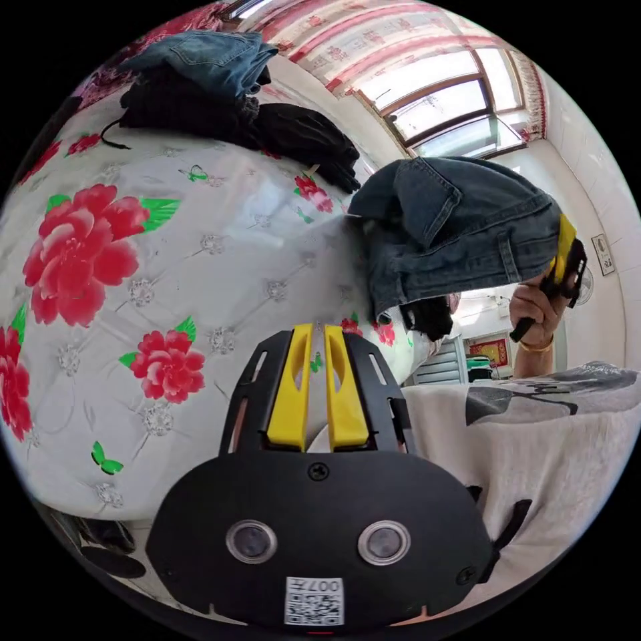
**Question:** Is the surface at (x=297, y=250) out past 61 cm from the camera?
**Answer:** No.

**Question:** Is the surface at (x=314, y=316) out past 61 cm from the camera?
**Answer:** No.

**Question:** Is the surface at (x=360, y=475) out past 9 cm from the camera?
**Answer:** No.

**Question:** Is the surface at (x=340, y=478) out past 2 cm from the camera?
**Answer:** Yes.

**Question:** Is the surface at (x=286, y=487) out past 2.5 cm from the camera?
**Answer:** Yes.

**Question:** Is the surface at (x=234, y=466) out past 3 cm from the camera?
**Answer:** Yes.

